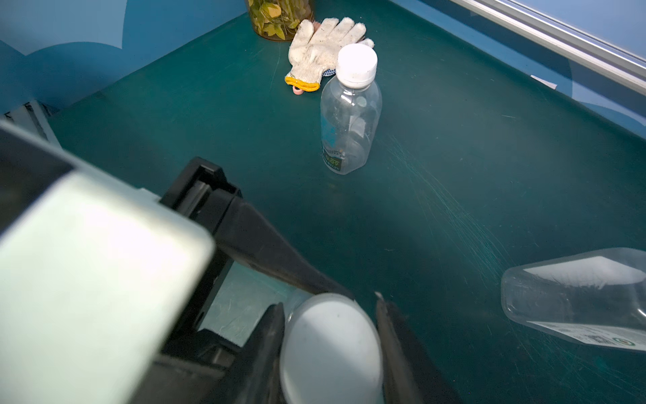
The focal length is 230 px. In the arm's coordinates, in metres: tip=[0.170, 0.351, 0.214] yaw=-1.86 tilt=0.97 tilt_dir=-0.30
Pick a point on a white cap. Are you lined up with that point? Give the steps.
White cap: at (329, 350)
Spot straight below the gripper: (324, 318)
Offset right in the image ≈ 0.001 m
Offset up in the image ≈ -0.010 m
Image right, in the arm's axes = (cos(yaw), sin(yaw)) = (cos(-1.86), sin(-1.86)) = (-0.285, -0.958)
Image up, in the arm's axes = (-sin(yaw), cos(yaw)) = (0.958, -0.285)
Move = offset right * image right + offset up * image up = 0.001 * (-0.285, -0.958) + (-0.010) * (0.958, -0.285) = (-0.010, 0.002) m
Target = tip + move = (0.170, 0.351) + (-0.010, 0.002) = (0.160, 0.353) m
Length of the move = sqrt((-0.010)^2 + 0.002^2) = 0.010 m
Lined up (within 0.02 m)? 0.010 < 0.02, so yes
